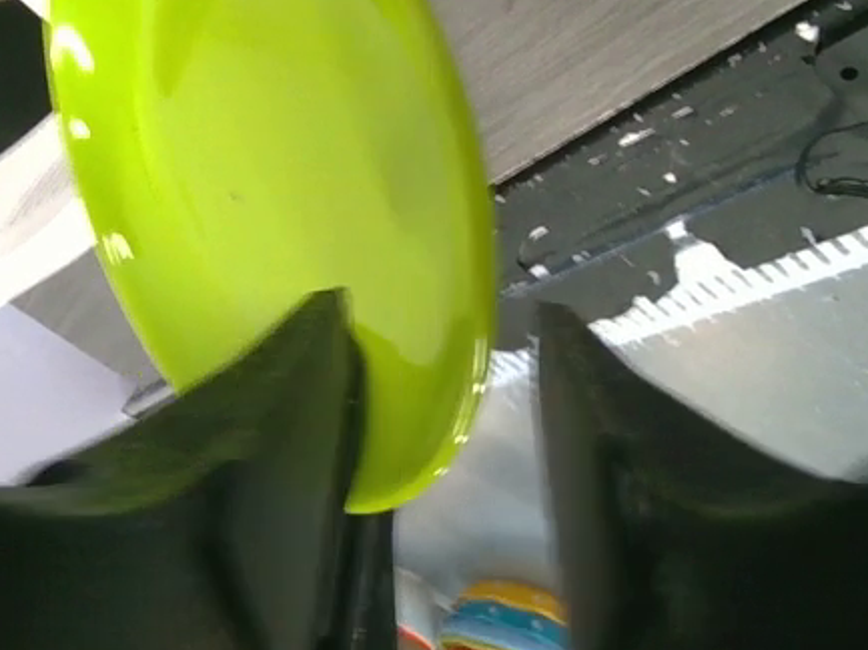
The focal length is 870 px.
Without moving the green plate @ (255, 79), would the gripper need to be moved left to get in line with it? Answer yes or no.
yes
Along the gripper's pointing axis, does a displacement of 0.08 m leave the fingertips short of the plane level with the green plate @ (255, 79)? Answer yes or no.
no
